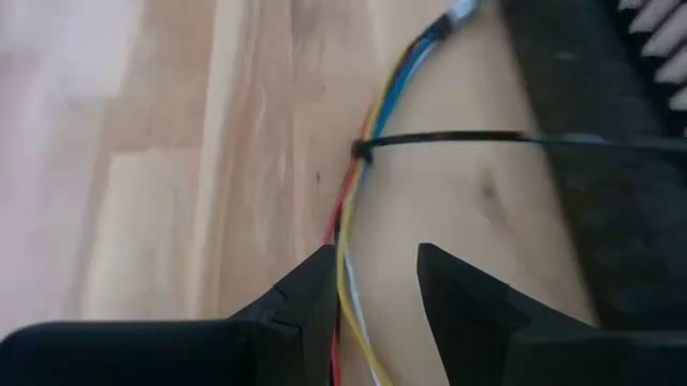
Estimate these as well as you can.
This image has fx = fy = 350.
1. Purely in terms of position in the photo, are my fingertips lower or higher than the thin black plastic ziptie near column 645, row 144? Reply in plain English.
The fingertips are lower in the photo.
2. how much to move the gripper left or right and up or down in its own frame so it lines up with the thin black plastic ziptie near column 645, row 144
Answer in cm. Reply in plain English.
The alignment correction needed for the thin black plastic ziptie near column 645, row 144 in the tool frame is 10.9 cm to the right and 2.6 cm up.
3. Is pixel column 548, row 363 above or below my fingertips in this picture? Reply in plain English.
Pixel column 548, row 363 appears below the fingertips in the picture.
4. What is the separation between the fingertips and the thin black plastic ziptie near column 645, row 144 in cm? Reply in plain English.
The gap from the gripper tips to the thin black plastic ziptie near column 645, row 144 is around 11.9 cm.
